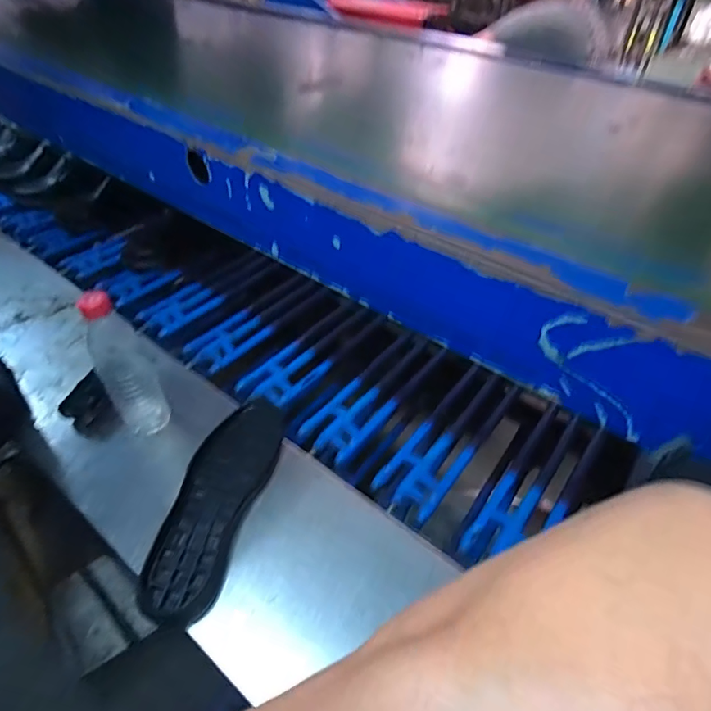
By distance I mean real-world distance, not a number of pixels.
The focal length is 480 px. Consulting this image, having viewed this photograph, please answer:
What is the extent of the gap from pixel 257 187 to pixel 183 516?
0.413 metres

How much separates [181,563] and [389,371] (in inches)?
16.71

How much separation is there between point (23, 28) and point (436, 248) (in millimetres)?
1215

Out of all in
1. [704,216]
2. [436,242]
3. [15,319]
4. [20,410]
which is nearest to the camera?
[436,242]

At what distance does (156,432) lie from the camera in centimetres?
69.2

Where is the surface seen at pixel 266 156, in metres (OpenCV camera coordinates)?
(-0.068, -0.153, 0.364)

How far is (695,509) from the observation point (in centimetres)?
13.3

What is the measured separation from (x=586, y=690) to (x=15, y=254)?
4.086 feet

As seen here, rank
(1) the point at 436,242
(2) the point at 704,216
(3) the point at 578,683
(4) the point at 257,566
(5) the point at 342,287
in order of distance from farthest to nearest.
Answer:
(2) the point at 704,216
(4) the point at 257,566
(5) the point at 342,287
(1) the point at 436,242
(3) the point at 578,683

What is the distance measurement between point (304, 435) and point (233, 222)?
402 mm

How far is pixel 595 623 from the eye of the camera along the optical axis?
11.3 cm

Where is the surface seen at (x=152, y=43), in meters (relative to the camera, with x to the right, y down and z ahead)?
(-0.489, -0.754, 1.138)

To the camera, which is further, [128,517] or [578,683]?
[128,517]

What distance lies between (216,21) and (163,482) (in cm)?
117.3

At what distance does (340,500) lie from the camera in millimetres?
633

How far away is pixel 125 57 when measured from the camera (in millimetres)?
1146

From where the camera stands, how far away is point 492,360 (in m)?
0.310

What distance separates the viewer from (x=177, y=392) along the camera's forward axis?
2.372 ft

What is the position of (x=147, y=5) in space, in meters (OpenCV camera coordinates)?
(-0.473, -0.798, 1.072)

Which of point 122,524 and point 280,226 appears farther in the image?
point 122,524

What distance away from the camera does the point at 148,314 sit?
933 mm

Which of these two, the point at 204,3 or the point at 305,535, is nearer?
the point at 305,535

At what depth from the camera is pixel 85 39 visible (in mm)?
1103
